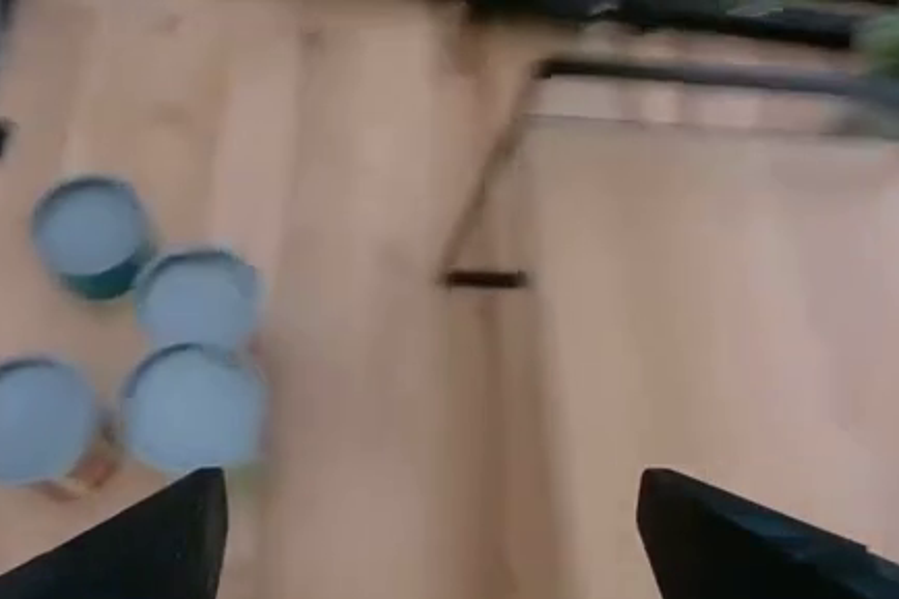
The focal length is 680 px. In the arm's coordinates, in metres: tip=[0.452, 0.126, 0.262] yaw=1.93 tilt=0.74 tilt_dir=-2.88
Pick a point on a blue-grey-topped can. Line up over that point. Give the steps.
Blue-grey-topped can: at (199, 287)
Where the gripper would land: (354, 596)
Offset right in the image: about -0.087 m
Offset up in the image: about 0.149 m
Image right, in the arm's axes = (cos(yaw), sin(yaw)) = (cos(1.93), sin(1.93)) = (-0.352, 0.936)
Image up, in the arm's axes = (-sin(yaw), cos(yaw)) = (-0.936, -0.352)
Move = offset right * image right + offset up * image up = -0.087 * (-0.352, 0.936) + 0.149 * (-0.936, -0.352) = (-0.109, -0.134) m
Target = tip + move = (0.452, 0.126) + (-0.109, -0.134) = (0.343, -0.008) m
Distance to move = sqrt((-0.109)^2 + (-0.134)^2) = 0.173 m
Already lined up (within 0.02 m)? 0.173 >= 0.02, so no
